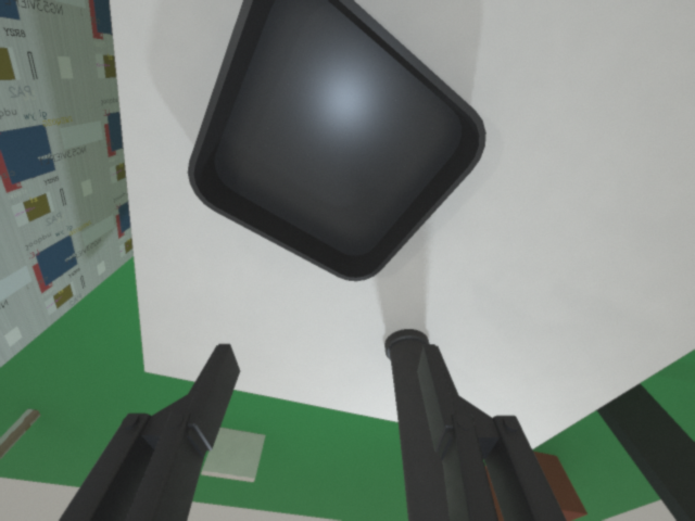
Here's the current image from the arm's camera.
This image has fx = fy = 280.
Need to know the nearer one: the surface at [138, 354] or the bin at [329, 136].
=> bin at [329, 136]
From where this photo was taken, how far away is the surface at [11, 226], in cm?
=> 50.5
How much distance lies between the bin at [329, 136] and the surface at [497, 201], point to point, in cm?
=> 25.2
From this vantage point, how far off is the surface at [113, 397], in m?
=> 2.064
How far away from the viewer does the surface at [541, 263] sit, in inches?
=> 18.0
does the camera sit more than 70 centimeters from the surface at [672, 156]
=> no
